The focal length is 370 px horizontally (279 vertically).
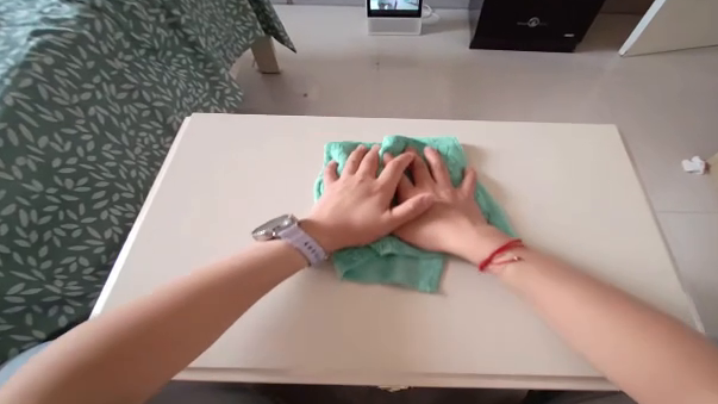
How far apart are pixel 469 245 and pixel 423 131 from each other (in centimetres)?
23.7

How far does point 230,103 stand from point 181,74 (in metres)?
0.115

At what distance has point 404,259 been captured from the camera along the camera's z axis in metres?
0.338

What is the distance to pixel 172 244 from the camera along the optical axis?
385mm

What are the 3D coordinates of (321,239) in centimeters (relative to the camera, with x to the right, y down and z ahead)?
(-3.3, 4.6, 32.7)

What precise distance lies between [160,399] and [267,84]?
4.429 feet

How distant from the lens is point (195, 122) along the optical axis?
0.505m

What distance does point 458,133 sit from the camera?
1.567 feet

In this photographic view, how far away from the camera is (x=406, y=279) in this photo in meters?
0.323

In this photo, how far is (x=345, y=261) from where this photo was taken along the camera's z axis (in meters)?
0.337

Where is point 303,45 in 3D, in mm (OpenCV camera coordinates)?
(-191, -736, 1523)

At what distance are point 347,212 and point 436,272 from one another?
0.112 meters

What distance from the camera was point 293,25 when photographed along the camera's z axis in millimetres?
1636

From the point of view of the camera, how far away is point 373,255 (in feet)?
1.117

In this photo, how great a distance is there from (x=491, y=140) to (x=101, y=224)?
0.567 metres

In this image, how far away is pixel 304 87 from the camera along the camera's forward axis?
4.628 ft

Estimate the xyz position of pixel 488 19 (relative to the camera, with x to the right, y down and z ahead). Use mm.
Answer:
(452, -808, 1399)

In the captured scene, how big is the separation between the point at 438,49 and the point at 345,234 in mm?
1514
